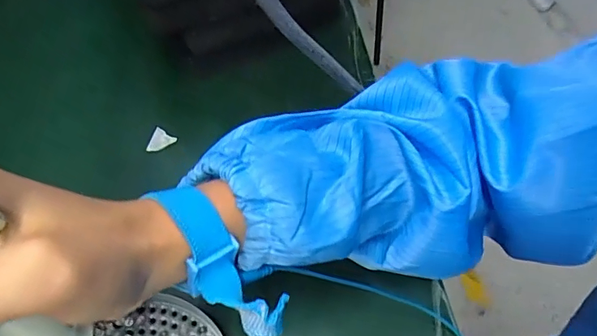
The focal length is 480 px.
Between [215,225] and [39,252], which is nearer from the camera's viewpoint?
[39,252]

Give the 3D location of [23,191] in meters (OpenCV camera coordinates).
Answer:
(-0.097, 0.008, 0.171)

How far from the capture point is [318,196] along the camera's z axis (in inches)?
9.29

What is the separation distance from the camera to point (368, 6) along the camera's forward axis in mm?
1608

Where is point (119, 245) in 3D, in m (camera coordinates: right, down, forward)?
(-0.064, 0.028, 0.173)

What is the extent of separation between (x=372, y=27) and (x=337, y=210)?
1378mm

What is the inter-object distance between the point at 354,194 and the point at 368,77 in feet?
0.66

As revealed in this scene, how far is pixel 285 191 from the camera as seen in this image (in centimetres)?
22.2

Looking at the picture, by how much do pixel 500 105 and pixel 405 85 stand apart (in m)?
0.07

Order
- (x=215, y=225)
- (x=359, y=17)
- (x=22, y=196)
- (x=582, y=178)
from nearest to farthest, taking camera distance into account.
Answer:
(x=22, y=196) < (x=215, y=225) < (x=582, y=178) < (x=359, y=17)

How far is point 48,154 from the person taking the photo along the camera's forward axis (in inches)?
15.44

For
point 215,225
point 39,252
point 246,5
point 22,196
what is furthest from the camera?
point 246,5

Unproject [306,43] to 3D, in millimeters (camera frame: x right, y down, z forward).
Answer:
(4, -62, 239)

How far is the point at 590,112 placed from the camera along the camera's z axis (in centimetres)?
23.9

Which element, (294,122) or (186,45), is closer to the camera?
(294,122)

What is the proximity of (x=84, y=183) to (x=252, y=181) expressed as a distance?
0.21m

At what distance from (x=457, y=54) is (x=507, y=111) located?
70.64 inches

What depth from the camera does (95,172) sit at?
1.234 feet

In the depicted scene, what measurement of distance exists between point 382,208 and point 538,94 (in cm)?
10.7

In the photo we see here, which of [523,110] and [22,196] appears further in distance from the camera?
[523,110]

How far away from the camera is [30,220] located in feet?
0.53

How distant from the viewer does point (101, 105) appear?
15.76 inches

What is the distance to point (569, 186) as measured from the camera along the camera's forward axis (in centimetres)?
25.3
